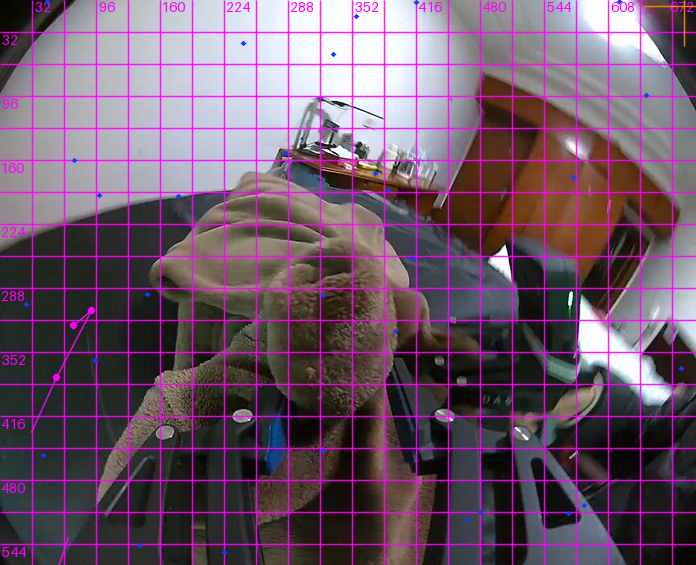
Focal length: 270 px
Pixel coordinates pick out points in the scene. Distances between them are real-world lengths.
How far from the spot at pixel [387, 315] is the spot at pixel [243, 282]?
roughly 8.8 cm
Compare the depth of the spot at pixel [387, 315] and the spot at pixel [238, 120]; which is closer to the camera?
Pretty sure it's the spot at pixel [387, 315].
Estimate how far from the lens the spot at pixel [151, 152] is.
I'd estimate 84.0 cm.
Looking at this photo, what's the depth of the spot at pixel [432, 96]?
Maybe 191.5 cm.
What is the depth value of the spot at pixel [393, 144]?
Estimated at 204.5 cm.
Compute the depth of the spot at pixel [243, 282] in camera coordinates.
Around 14.0 cm.
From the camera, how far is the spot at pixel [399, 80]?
About 155.6 cm from the camera.
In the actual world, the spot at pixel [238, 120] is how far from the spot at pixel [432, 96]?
Close to 192.4 cm.
